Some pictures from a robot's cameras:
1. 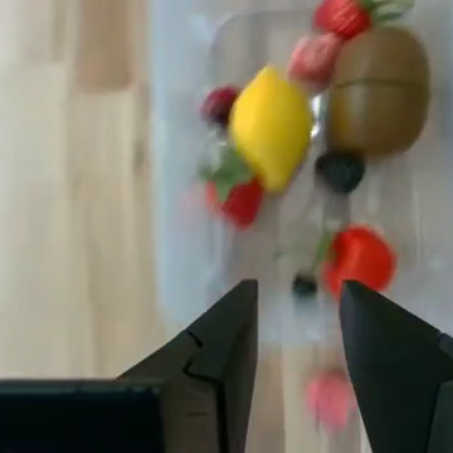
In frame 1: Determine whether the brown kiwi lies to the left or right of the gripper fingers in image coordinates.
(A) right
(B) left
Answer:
(A)
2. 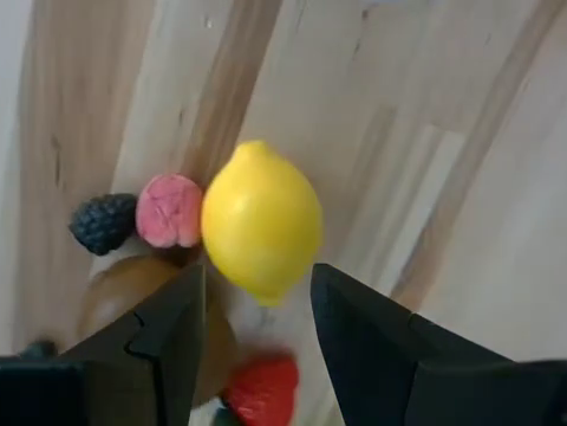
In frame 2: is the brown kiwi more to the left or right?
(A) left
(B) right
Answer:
(A)
